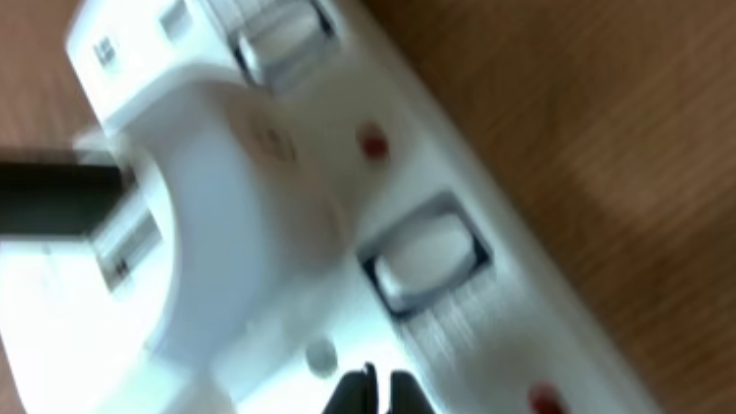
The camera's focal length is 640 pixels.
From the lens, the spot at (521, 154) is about 0.124 m away.
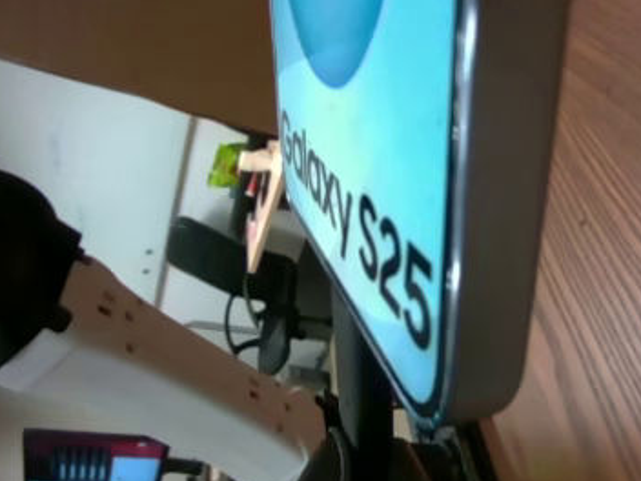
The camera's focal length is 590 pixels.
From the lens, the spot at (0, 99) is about 2.536 m away.
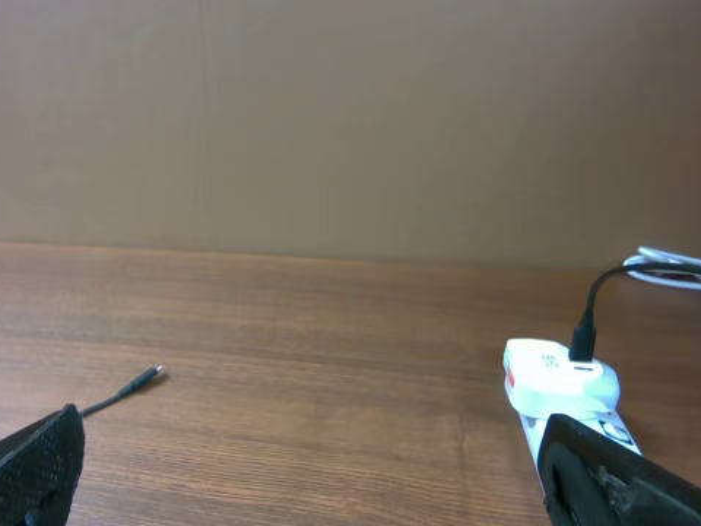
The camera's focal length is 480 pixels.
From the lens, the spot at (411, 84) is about 0.552 m away.
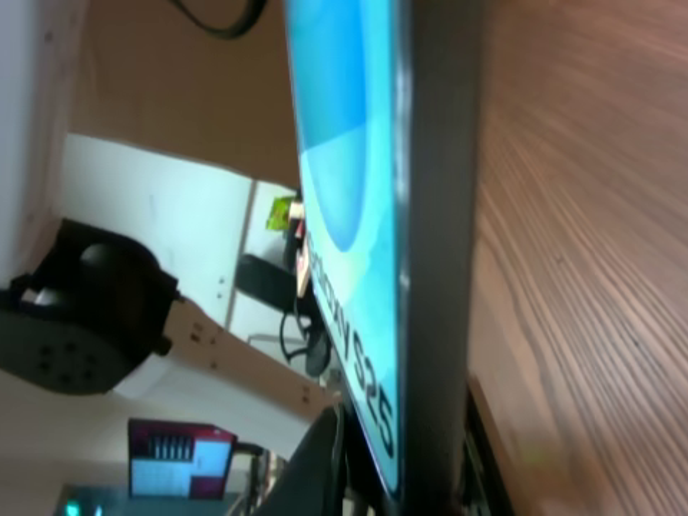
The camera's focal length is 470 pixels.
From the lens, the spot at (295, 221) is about 2.403 m away.
